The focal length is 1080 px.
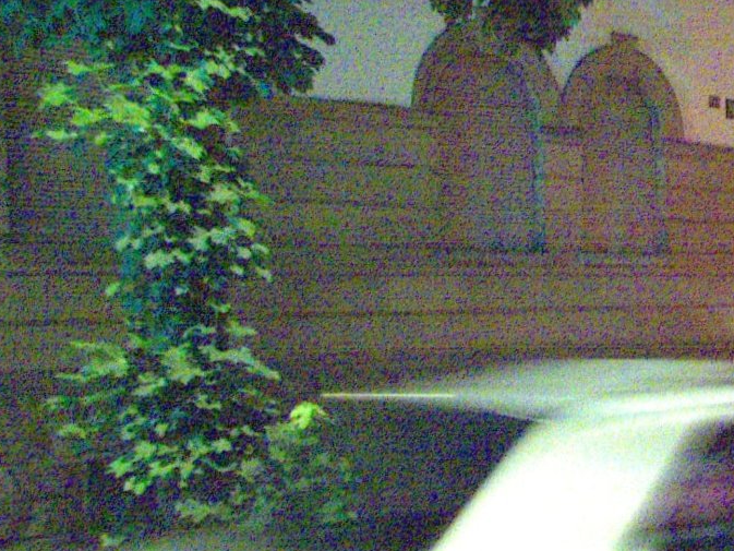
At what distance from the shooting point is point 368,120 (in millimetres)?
8772

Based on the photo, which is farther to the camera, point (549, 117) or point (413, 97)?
point (549, 117)

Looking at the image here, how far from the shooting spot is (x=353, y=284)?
867 cm

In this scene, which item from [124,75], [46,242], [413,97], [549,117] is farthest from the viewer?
[549,117]

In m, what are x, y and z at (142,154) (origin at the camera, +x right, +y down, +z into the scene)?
(-0.94, -0.50, 5.02)

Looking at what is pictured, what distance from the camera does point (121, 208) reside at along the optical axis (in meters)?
5.08

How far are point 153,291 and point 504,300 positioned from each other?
480cm

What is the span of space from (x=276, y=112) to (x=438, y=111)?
1400 millimetres

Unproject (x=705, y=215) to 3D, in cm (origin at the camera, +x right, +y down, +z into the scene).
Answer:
(341, -61, 1061)

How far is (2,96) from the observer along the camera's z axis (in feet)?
25.2

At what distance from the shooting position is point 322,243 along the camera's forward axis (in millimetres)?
8540

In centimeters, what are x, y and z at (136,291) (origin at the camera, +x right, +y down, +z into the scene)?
(-98, 8, 508)

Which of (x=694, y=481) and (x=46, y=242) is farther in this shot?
(x=46, y=242)

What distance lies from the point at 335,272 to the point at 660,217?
3.69 metres

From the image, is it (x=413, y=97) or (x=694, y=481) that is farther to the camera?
(x=413, y=97)

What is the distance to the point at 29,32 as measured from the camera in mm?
5294

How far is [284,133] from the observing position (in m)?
8.40

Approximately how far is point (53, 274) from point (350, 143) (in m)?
2.38

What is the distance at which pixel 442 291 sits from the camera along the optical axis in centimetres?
907

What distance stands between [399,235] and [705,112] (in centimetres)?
385

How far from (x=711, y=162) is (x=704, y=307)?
1.43m

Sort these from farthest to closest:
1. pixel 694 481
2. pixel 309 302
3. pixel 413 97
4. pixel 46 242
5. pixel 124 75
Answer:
pixel 413 97, pixel 309 302, pixel 46 242, pixel 124 75, pixel 694 481

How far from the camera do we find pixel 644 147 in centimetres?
1044
